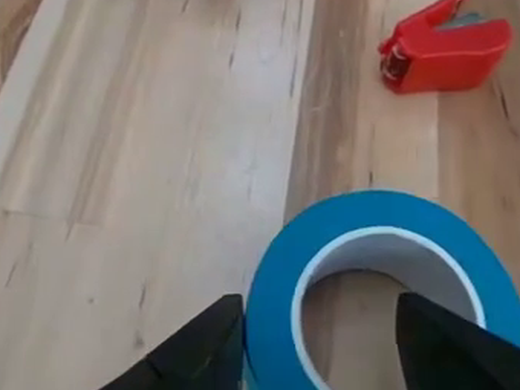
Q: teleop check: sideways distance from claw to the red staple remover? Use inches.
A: 1.4 in to the right.
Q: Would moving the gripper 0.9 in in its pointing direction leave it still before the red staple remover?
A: Yes.
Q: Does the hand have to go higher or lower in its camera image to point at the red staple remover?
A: Up.
